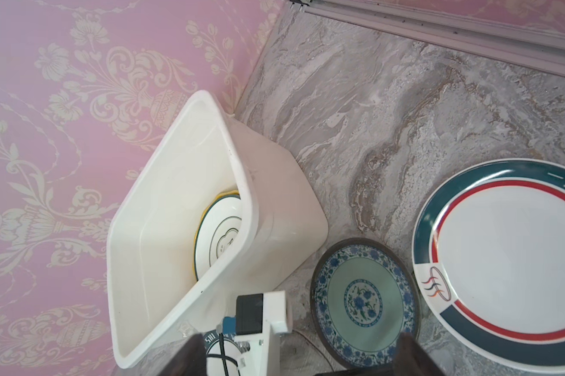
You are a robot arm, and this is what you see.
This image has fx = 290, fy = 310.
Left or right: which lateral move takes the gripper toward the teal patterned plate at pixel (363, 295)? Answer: Right
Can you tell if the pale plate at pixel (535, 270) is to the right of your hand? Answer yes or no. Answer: Yes
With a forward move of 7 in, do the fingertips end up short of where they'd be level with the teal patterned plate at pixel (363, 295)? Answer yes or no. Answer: Yes
